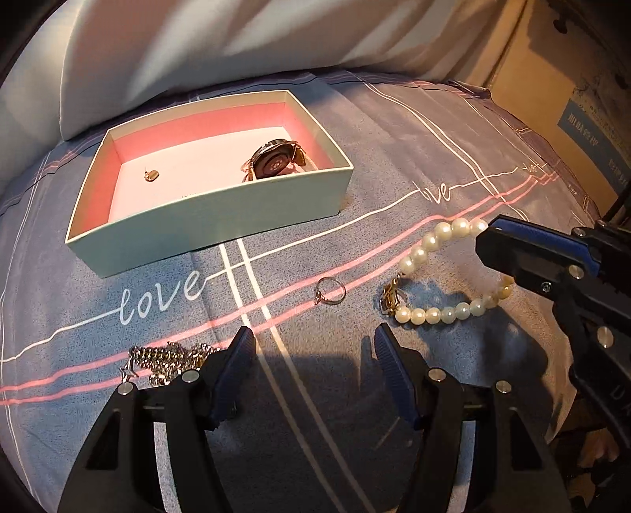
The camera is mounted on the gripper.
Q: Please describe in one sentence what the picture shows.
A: The picture shows black robotic gripper fingers above a blue-grey printed fabric on which lie a pearl bracelet, a ring, a silver-coloured chain and an open box containing a watch and a small gold-coloured item.
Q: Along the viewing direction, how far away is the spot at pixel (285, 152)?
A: 0.178 meters
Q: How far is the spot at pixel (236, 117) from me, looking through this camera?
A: 0.212 meters
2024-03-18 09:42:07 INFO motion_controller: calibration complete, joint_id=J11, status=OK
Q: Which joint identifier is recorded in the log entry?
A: The recorded joint identifier is J11.
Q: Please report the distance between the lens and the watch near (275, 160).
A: 0.177 meters
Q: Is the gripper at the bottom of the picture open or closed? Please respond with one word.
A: Open
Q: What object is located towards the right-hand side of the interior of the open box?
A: A watch
